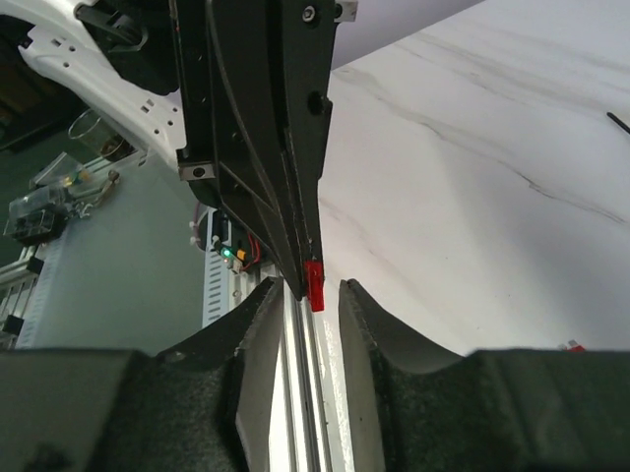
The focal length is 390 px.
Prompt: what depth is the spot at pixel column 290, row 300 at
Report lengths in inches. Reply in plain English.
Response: Approximately 18.8 inches.

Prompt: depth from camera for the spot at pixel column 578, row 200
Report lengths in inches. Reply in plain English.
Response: It's about 15.7 inches away.

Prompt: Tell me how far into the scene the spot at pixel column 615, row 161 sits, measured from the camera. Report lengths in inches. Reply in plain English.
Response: Roughly 15.9 inches.

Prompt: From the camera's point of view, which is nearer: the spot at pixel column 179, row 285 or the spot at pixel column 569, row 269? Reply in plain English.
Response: The spot at pixel column 569, row 269 is closer.

